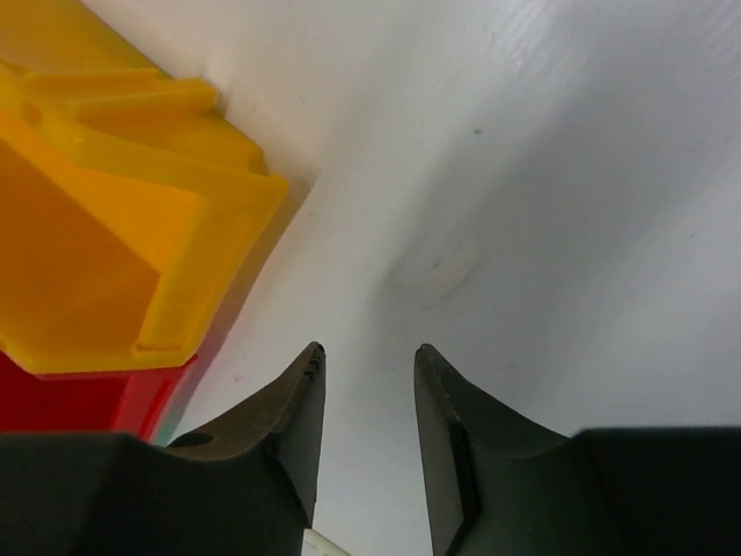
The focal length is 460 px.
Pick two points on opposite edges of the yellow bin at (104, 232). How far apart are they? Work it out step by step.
True span: about 13.8 cm
Opposite edges: (143, 58), (143, 370)
Span in the image = 370 - 58 = 312 px
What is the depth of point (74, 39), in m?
0.173
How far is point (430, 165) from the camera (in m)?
0.171
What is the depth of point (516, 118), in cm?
15.3
